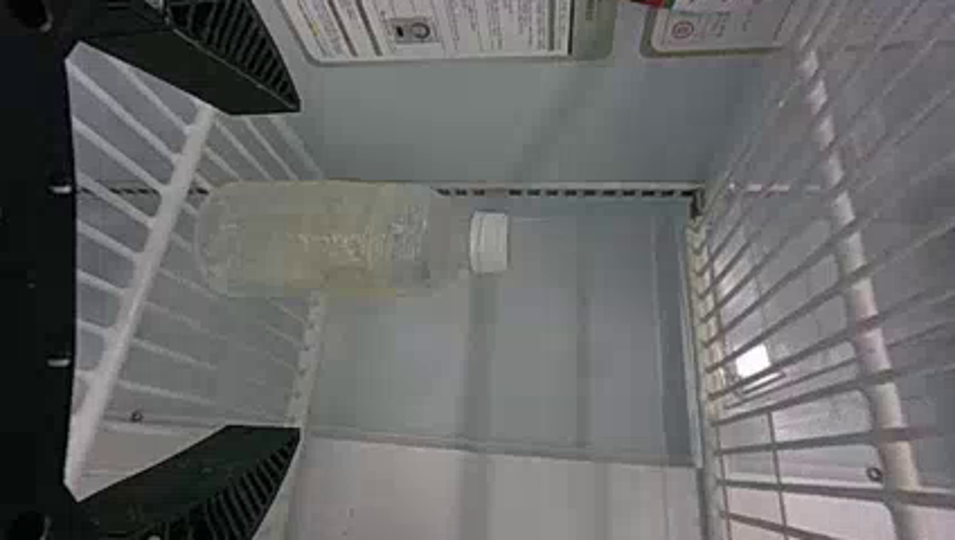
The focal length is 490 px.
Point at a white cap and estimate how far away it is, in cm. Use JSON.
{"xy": [489, 221], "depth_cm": 23.6}
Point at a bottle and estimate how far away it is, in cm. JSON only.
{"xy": [345, 239], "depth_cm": 23.0}
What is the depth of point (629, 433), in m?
0.336
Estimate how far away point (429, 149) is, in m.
0.339
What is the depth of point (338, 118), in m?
0.316
